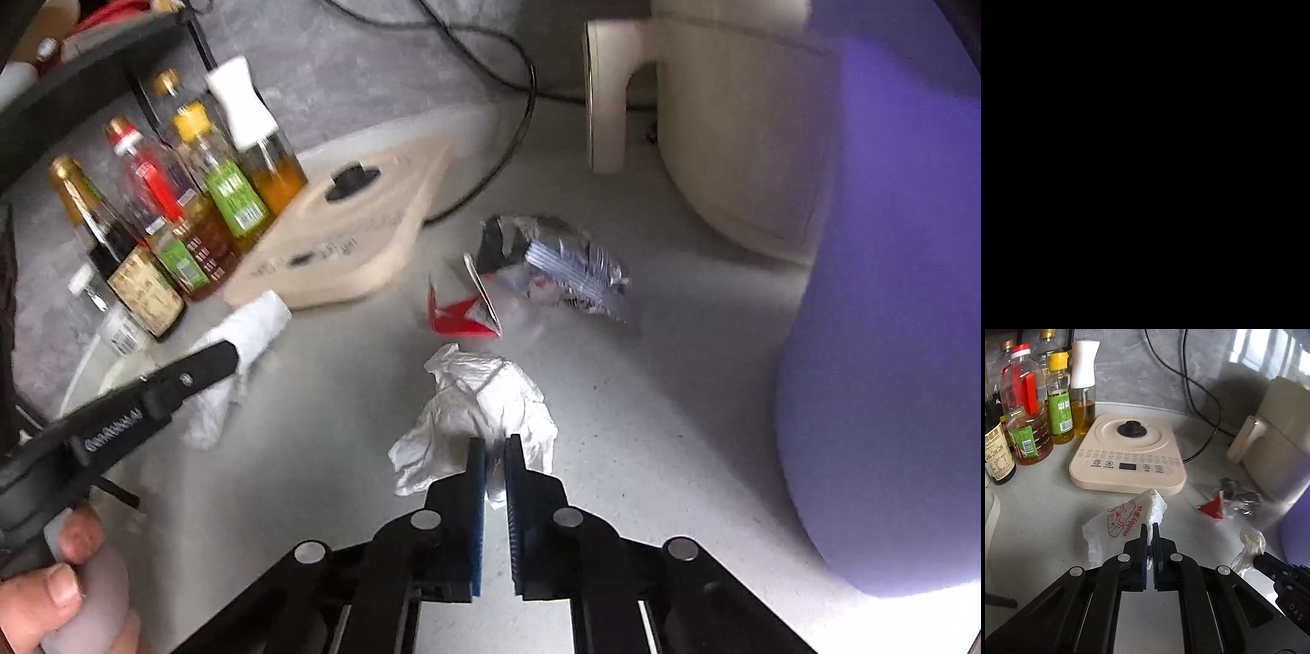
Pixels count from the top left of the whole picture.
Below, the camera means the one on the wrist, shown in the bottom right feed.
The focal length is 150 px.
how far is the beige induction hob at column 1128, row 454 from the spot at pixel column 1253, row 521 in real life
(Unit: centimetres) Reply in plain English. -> The spot at pixel column 1253, row 521 and the beige induction hob at column 1128, row 454 are 24.1 centimetres apart.
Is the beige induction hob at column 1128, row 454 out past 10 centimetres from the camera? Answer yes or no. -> yes
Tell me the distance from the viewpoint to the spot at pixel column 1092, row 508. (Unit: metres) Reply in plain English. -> Seen from the camera, the spot at pixel column 1092, row 508 lies at a depth of 0.190 metres.
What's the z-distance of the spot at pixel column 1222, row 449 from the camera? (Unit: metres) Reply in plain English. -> In this image, the depth of the spot at pixel column 1222, row 449 is roughly 0.359 metres.
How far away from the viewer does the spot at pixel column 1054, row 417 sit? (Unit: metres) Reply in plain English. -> From the viewpoint of this photo, the spot at pixel column 1054, row 417 is 0.222 metres away.
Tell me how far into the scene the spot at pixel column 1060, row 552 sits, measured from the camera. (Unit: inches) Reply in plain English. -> The range from the camera to the spot at pixel column 1060, row 552 is 5.7 inches.
